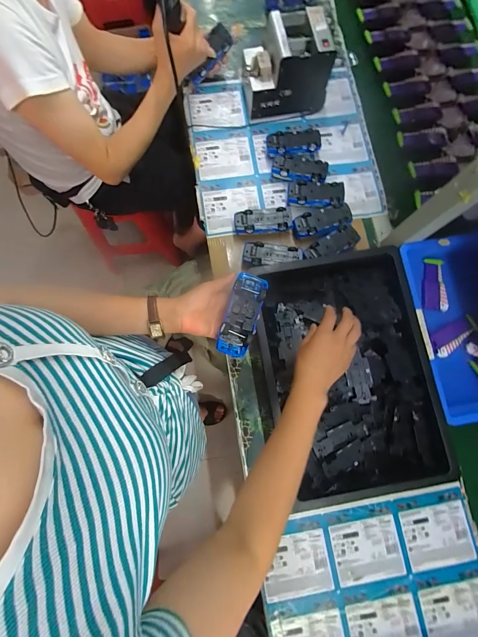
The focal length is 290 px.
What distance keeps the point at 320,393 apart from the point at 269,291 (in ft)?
0.827

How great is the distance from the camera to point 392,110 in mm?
738

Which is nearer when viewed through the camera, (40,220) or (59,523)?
(59,523)

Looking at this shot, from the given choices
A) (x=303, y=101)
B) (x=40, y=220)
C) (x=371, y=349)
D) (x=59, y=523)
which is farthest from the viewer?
(x=40, y=220)

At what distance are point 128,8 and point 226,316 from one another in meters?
1.435

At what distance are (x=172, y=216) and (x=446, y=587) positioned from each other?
1358 millimetres

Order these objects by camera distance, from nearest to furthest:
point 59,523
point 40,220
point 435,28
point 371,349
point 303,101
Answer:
point 59,523
point 371,349
point 303,101
point 435,28
point 40,220

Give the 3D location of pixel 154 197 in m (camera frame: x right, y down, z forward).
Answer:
(-0.265, -0.380, 0.906)

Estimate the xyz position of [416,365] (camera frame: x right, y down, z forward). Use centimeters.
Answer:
(34.7, 9.2, 56.1)

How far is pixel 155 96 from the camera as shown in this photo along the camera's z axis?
1.973ft

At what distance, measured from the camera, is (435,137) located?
0.736m

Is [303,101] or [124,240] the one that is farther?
[124,240]

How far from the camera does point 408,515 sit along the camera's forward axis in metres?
0.590

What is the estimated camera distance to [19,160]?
69.9 centimetres

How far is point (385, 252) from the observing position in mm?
586

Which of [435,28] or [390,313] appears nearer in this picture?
[390,313]

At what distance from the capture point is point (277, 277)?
0.611 m

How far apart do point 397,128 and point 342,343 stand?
0.662 m

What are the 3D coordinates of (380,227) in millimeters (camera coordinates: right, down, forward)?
(349, -223, 707)

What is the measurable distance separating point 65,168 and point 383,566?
1136mm

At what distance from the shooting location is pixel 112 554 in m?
0.179

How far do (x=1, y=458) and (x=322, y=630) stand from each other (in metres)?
0.720

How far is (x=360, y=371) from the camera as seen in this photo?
57.8 cm
